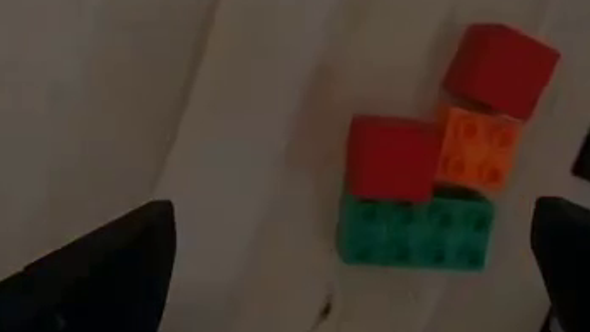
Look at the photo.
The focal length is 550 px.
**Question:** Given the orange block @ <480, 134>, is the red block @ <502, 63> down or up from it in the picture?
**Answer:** up

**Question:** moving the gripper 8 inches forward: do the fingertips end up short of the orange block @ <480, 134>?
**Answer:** no

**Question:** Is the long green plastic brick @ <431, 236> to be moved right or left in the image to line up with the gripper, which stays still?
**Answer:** left

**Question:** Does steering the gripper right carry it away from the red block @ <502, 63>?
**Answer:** no

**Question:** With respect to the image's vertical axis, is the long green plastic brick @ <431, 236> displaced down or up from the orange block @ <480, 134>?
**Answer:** down

